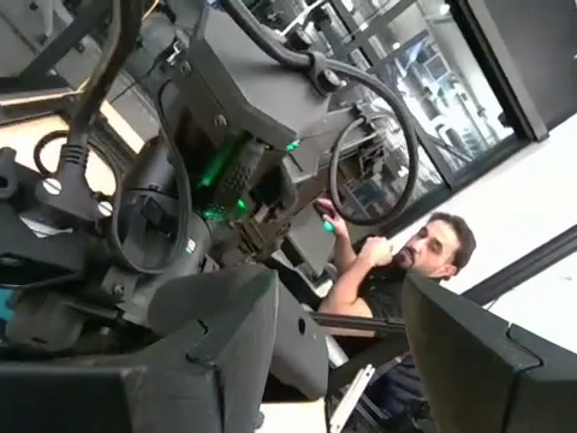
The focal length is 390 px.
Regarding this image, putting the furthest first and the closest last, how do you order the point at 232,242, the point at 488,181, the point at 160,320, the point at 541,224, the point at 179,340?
the point at 488,181, the point at 541,224, the point at 232,242, the point at 160,320, the point at 179,340

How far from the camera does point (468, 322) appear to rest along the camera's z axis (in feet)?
0.24

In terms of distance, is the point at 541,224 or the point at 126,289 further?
the point at 541,224

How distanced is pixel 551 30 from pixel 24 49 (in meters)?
3.47

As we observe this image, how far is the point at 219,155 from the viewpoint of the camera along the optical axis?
17.5cm

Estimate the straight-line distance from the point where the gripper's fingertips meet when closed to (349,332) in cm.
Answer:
71.3

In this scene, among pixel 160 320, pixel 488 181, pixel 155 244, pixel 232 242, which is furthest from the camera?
pixel 488 181

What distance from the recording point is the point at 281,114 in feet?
0.53

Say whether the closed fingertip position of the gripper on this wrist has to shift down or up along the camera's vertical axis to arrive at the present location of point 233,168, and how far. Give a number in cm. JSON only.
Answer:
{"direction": "up", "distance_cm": 4.1}

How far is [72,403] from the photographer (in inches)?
1.44

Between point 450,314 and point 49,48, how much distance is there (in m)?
2.50

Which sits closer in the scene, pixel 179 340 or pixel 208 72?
pixel 179 340

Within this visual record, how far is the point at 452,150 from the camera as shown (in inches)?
130.91

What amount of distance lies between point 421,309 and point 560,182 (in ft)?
11.34

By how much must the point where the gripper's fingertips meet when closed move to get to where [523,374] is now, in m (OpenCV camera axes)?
(0.020, 0.003, -0.054)

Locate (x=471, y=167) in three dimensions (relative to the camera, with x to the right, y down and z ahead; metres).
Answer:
(1.599, -0.424, 3.332)

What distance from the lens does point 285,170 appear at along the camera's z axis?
0.578ft

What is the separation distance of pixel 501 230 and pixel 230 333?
334.6 cm

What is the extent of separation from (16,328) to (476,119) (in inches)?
140.77

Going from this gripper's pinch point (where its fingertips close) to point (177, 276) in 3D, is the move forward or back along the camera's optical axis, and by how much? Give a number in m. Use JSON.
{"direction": "forward", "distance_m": 0.067}

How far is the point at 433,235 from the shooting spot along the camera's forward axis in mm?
1143

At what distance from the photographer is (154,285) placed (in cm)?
16.9

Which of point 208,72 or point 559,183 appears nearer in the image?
point 208,72

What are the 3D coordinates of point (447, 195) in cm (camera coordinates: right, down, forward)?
(143.3, -18.9, 344.7)

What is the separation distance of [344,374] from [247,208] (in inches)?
28.63

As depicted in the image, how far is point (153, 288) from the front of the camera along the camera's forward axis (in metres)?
0.17

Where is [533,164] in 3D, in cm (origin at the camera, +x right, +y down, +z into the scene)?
(199.8, -42.7, 309.1)
